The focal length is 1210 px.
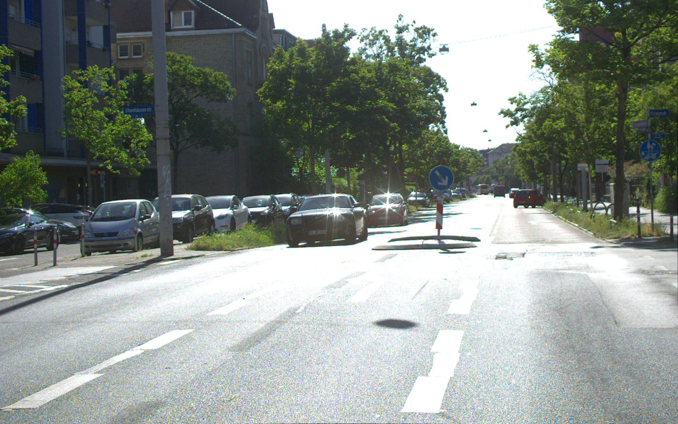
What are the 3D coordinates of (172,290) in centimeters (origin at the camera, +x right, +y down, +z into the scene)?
(-247, 124, 1825)

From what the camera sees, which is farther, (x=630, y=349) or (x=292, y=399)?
(x=630, y=349)

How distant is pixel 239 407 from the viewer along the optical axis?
8.46 metres

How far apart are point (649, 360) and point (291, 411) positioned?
3859 millimetres

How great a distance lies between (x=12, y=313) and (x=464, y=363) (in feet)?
24.1

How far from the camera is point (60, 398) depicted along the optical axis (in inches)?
353

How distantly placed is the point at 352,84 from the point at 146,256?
2224 centimetres

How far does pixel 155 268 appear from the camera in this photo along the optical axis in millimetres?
24651

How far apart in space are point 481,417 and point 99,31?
65386 mm

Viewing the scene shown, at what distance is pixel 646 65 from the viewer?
38674mm

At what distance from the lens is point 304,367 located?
1027cm

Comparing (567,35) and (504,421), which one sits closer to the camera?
(504,421)

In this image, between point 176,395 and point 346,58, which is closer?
point 176,395

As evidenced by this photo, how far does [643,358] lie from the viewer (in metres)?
10.7

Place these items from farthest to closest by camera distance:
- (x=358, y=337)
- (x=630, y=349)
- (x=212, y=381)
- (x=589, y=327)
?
(x=589, y=327) → (x=358, y=337) → (x=630, y=349) → (x=212, y=381)

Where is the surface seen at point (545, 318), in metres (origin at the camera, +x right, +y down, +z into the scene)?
(2.35, 1.24, 13.62)

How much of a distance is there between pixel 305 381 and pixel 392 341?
2.39m

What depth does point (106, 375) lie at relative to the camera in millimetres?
10006

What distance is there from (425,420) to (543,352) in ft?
11.0

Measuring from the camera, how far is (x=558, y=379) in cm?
967

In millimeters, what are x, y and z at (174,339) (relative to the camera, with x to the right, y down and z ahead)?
(-1633, 1320, 12226)

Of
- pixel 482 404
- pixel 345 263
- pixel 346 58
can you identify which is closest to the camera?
pixel 482 404

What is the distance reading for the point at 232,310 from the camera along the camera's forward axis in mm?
14857
